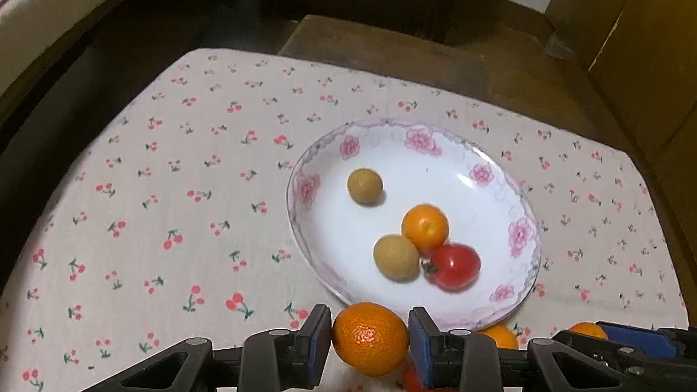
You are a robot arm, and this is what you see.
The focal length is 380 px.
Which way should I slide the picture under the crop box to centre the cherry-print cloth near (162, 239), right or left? Right
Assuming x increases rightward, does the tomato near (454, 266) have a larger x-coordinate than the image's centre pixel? Yes
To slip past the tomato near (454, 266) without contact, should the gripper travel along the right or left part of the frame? Left
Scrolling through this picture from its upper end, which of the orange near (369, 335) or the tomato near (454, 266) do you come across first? The tomato
